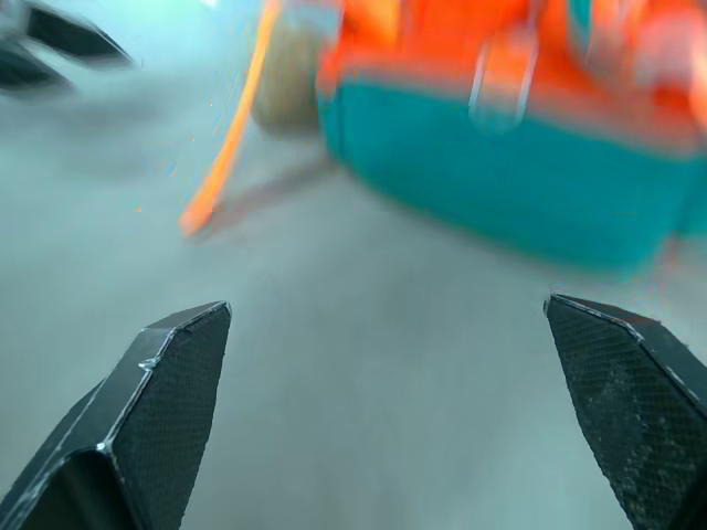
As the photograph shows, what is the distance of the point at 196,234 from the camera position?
0.260 metres

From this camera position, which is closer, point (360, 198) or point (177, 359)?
point (177, 359)

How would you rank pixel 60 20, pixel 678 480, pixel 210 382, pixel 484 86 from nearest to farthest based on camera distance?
pixel 678 480
pixel 210 382
pixel 484 86
pixel 60 20

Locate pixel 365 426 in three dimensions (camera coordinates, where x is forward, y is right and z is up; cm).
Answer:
(16.8, 0.7, -6.3)

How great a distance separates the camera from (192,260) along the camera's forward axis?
248mm

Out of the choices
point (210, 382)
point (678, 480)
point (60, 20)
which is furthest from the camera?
point (60, 20)

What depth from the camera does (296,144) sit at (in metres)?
0.319

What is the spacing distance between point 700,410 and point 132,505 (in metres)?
0.079

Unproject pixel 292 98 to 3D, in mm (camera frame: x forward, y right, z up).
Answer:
(310, -40, 118)

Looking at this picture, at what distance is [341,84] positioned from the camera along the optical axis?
0.259 metres

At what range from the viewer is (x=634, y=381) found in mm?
71

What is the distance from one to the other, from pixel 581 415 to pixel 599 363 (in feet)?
0.044

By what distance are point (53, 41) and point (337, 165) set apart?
22.3 centimetres

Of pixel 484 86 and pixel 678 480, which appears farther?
pixel 484 86

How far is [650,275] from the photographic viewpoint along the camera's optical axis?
0.243m

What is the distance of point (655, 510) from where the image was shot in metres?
0.066

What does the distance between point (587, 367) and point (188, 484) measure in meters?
0.078

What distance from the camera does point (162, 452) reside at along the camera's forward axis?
68mm

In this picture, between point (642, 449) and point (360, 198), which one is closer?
point (642, 449)

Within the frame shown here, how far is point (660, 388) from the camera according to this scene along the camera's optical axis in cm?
6.5

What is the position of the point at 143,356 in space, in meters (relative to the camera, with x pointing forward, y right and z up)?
(0.069, -0.033, -0.015)

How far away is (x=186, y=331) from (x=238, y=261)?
17.5 cm

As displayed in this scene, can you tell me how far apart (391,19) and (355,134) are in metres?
0.068
